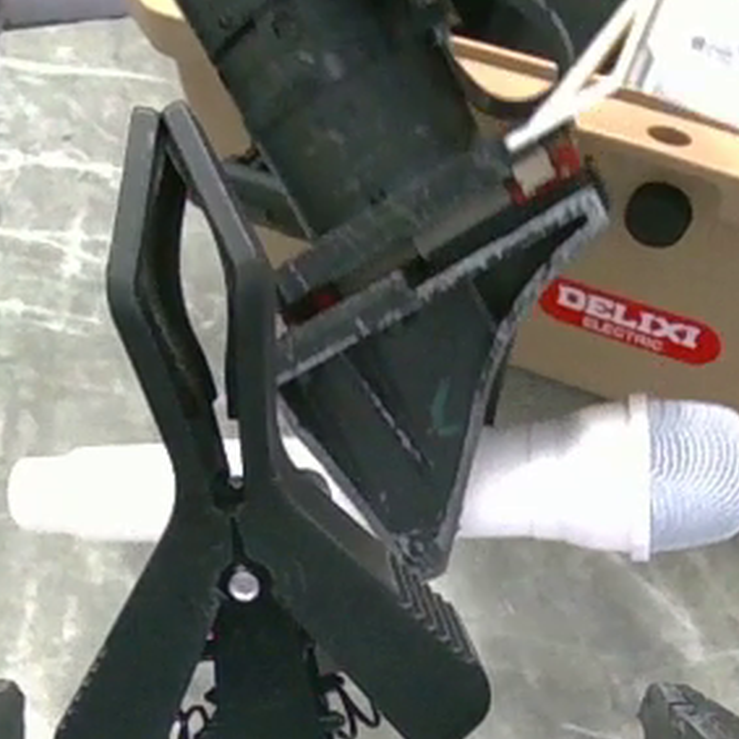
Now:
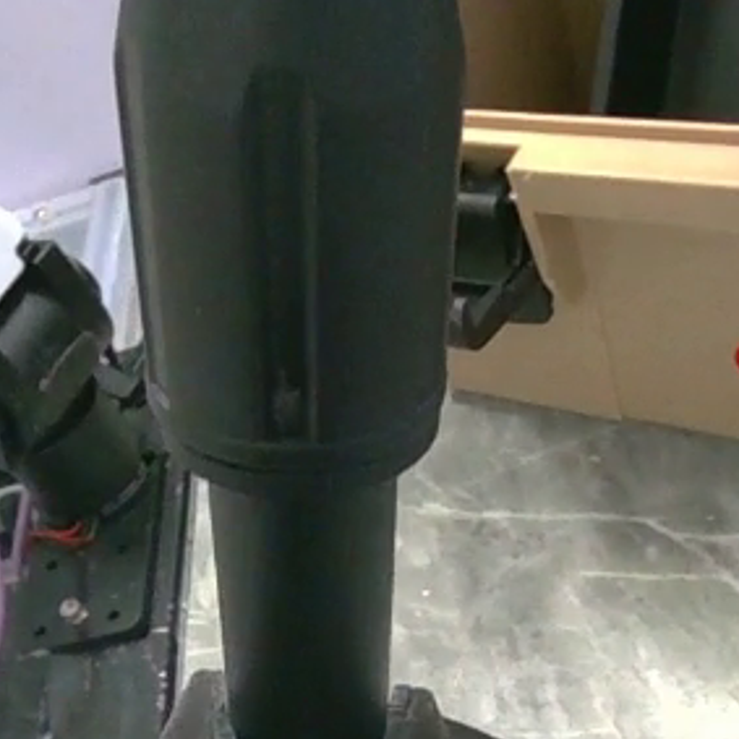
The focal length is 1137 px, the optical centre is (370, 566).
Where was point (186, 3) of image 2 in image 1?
moved
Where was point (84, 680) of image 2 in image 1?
out of view
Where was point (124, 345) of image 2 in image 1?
out of view
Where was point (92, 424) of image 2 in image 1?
out of view
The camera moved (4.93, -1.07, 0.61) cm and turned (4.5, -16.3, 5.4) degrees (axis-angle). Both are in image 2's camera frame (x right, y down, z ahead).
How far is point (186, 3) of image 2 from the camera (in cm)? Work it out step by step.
In image 1: it moved, so can't triangulate
Estimated depth ~ 6.9 cm
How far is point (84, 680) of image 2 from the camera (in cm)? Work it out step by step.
In image 1: out of view, so can't triangulate
Estimated depth ~ 53.9 cm
